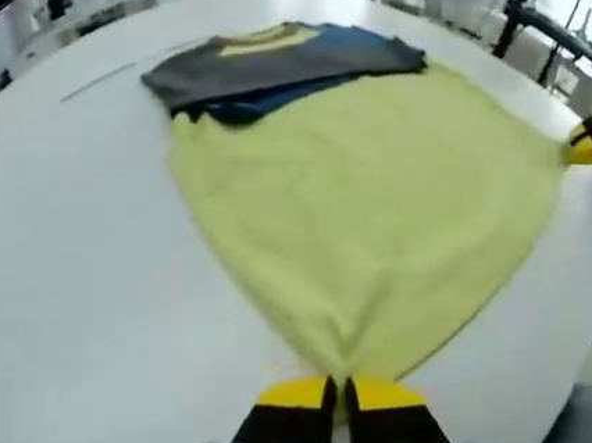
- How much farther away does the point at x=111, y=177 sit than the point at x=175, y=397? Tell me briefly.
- My estimate is 82 mm.
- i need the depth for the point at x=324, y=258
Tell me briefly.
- I'd say 144 mm.
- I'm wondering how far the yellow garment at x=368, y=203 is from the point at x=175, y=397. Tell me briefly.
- 143 mm
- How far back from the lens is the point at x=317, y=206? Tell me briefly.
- Around 164 mm.
